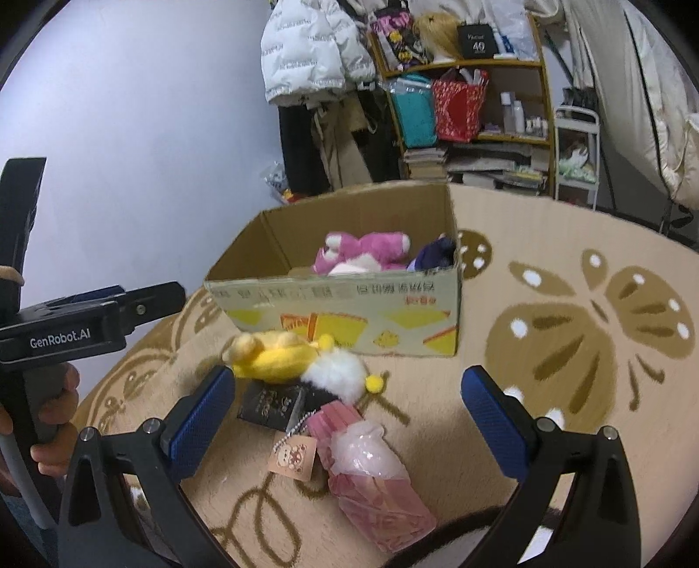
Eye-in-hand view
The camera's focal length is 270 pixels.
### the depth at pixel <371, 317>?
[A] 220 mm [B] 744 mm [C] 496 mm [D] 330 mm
A

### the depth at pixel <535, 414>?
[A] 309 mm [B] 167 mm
B

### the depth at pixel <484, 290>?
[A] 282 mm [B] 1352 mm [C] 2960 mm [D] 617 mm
A

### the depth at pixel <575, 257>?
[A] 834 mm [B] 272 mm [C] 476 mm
B

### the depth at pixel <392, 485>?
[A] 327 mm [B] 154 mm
B

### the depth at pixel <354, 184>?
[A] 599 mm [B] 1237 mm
B

